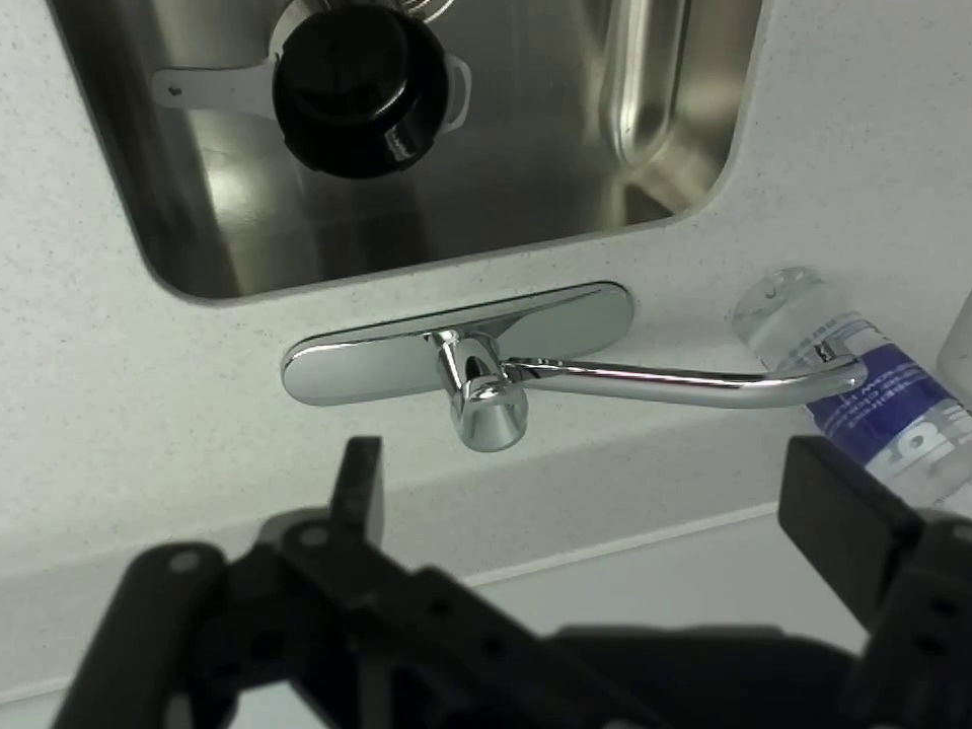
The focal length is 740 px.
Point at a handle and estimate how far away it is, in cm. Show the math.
Pixel: (799, 385)
Opposite edges: (534, 388), (865, 372)
Size in the image = √((865 − 534)² + (388 − 372)²) = 331 px
True size ≈ 19.4 cm
Distance from the camera = focal length × true size / size in the image = 740 × 19.4 / 331 = 43.4 cm
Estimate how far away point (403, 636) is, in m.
0.088
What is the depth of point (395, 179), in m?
0.587
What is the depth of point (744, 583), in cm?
54.4
